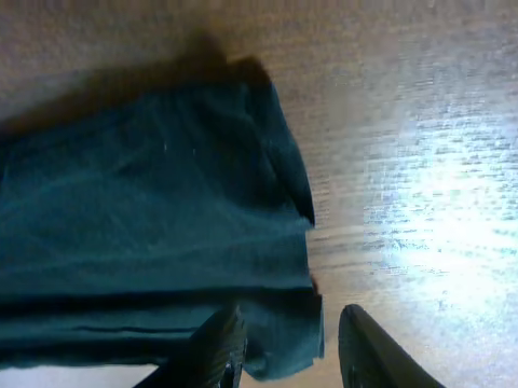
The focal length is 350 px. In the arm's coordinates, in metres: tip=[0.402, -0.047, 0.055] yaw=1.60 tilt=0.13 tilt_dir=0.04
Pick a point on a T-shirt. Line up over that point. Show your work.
T-shirt: at (123, 217)
Going straight down, the gripper lands at: (291, 205)
Offset right in the picture ≈ -0.072 m
Offset up in the picture ≈ -0.008 m
Picture right, in the arm's axes = (cos(yaw), sin(yaw)) = (cos(1.60), sin(1.60)) = (-0.029, 1.000)
Picture up, in the arm's axes = (-sin(yaw), cos(yaw)) = (-1.000, -0.029)
Move = offset right × picture right + offset up × picture up = -0.072 × (-0.029, 1.000) + (-0.008) × (-1.000, -0.029) = (0.010, -0.072) m
New position = tip + move = (0.402, -0.047) + (0.010, -0.072) = (0.412, -0.119) m
Distance to move = √(0.010² + (-0.072)²) = 0.073 m
Lined up before the move (within 0.02 m)? 0.073 ≥ 0.02, so no
